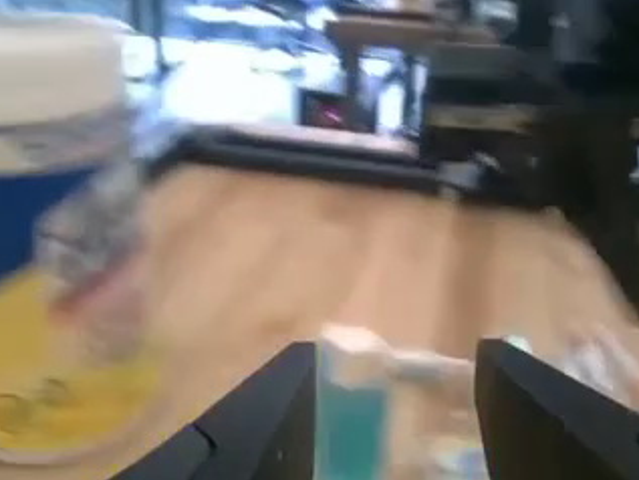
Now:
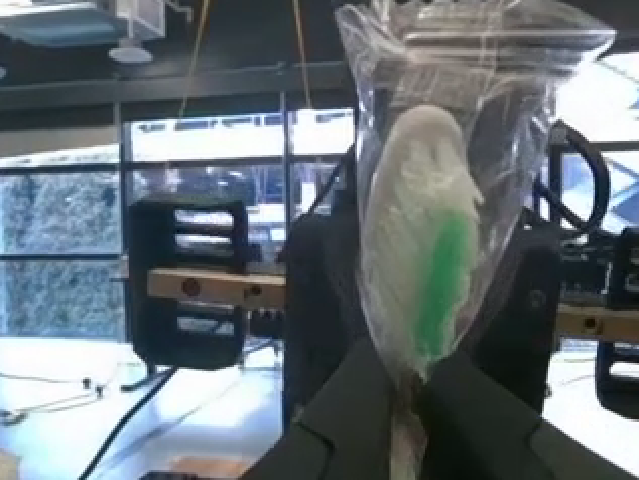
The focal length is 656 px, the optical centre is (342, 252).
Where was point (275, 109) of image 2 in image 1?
out of view
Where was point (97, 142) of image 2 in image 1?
out of view
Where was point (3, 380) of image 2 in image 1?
hidden
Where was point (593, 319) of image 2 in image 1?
moved
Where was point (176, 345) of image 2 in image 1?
moved
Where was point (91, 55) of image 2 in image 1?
out of view
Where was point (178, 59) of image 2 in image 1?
out of view
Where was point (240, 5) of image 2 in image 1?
out of view
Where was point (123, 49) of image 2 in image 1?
out of view
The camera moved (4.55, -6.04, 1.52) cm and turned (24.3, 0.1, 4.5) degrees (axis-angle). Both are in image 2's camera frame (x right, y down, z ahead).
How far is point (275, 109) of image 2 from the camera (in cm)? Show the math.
In image 1: out of view, so can't triangulate
Estimated depth ≈ 475.6 cm
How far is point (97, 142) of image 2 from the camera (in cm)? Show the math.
In image 1: out of view, so can't triangulate
Estimated depth ≈ 502.3 cm
